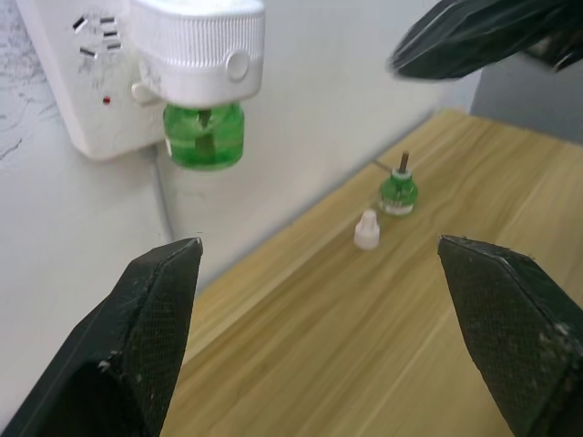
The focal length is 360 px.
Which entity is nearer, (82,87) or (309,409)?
(82,87)

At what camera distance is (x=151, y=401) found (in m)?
0.07

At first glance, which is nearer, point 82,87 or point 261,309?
point 82,87

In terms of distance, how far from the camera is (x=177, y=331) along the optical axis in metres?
0.08

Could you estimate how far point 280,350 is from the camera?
32.3cm

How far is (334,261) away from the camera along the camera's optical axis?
15.48 inches

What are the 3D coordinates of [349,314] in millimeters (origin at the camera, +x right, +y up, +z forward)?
(57, -88, 343)

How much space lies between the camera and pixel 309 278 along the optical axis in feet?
1.25

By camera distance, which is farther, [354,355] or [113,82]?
[354,355]

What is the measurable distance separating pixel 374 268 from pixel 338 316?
7.1 centimetres

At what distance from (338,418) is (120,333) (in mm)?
257

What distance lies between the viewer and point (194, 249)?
0.09 metres

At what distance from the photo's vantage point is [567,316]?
0.06 metres

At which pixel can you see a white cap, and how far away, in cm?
(367, 228), 37.9 cm

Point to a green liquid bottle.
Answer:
(205,137)

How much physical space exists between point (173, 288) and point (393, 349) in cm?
27.7

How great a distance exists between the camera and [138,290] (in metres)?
0.07

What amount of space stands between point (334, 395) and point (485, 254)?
9.61 inches

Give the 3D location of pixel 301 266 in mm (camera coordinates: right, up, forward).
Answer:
(13, -48, 391)
